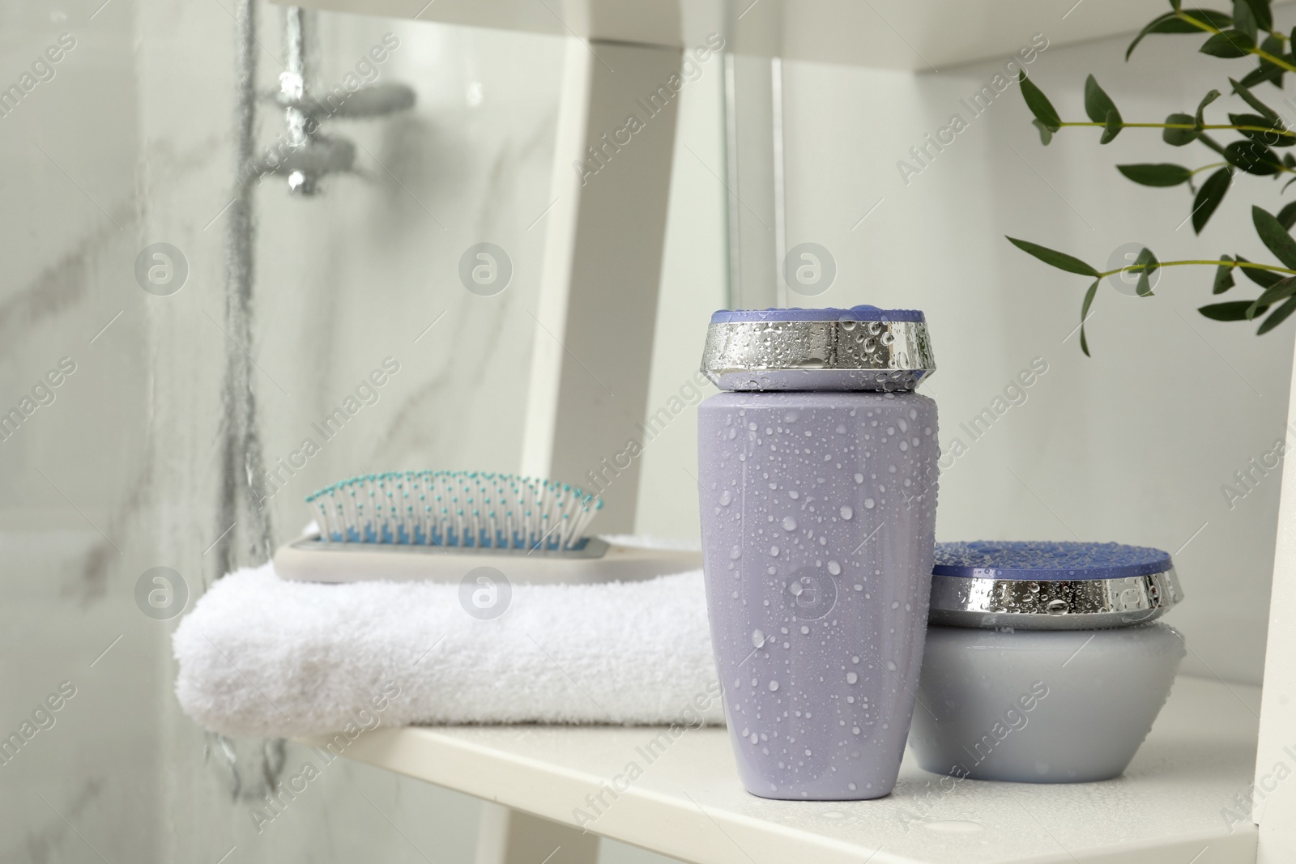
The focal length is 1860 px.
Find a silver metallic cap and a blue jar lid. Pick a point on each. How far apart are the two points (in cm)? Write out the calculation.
Silver metallic cap: pixel (1051, 602), depth ≈ 66.3 cm
Blue jar lid: pixel (1046, 561), depth ≈ 69.8 cm
Gap across the image ≈ 1.3 cm
Depth gap = 69.8 − 66.3 = 3.5 cm
Distance = √(gap across the image² + depth gap²) = √(1.3² + 3.5²) = 3.7 cm
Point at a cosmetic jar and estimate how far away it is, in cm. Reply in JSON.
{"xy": [818, 539], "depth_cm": 63.0}
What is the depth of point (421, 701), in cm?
77.1
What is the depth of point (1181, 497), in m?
0.946
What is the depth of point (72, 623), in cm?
104.4
